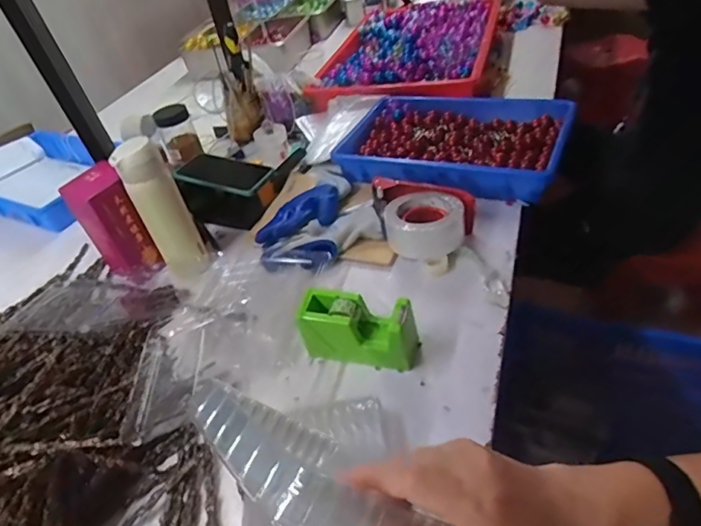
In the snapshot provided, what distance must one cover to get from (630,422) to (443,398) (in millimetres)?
858

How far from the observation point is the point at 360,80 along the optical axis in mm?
1017

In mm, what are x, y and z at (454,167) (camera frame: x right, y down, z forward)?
(161, -148, 796)

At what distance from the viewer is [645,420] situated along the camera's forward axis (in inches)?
45.70

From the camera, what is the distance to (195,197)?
86.1 centimetres

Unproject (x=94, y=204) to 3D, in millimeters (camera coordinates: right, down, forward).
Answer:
(-348, -80, 701)

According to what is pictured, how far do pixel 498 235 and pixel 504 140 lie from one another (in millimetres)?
231

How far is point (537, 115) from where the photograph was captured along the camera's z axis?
89.8 cm

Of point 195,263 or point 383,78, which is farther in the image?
point 383,78

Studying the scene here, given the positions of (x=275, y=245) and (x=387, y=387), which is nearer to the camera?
(x=387, y=387)

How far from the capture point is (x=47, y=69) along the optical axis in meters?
0.68

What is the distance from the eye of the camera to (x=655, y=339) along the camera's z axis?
98.9cm

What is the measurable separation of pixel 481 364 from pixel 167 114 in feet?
2.30

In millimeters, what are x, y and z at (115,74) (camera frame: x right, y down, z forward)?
(-1012, -813, 2216)

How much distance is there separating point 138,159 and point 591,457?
90.0cm

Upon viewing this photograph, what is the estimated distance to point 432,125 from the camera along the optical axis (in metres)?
0.95

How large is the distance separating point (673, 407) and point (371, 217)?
83.1 cm

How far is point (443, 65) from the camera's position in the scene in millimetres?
1033

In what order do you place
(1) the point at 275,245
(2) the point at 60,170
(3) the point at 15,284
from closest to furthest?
(1) the point at 275,245 → (3) the point at 15,284 → (2) the point at 60,170

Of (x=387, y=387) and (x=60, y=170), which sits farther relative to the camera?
(x=60, y=170)

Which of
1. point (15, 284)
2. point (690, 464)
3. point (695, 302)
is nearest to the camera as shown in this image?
point (690, 464)

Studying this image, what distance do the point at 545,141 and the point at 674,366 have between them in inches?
21.74

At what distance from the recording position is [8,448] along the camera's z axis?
45.4 centimetres
